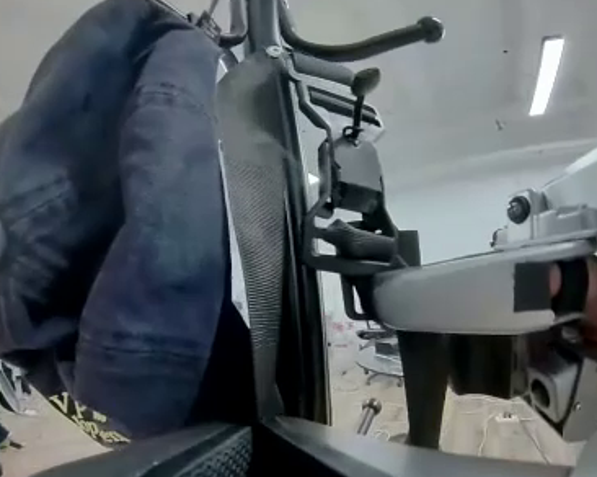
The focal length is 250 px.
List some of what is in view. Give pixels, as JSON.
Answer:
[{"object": "black mesh strap", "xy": [266, 237]}, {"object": "bag", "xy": [100, 237]}]

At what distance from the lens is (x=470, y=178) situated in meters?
3.571

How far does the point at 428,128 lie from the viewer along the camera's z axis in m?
3.853

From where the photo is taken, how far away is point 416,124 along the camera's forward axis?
395.9cm

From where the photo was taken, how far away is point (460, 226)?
3.570 m

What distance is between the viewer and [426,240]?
3801 millimetres

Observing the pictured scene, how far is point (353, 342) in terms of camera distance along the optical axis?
347.5cm

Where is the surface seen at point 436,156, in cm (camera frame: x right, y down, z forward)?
(217.3, -135.7, 380.2)

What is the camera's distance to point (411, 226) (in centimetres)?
396.0

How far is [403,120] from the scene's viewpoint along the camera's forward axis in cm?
388.2
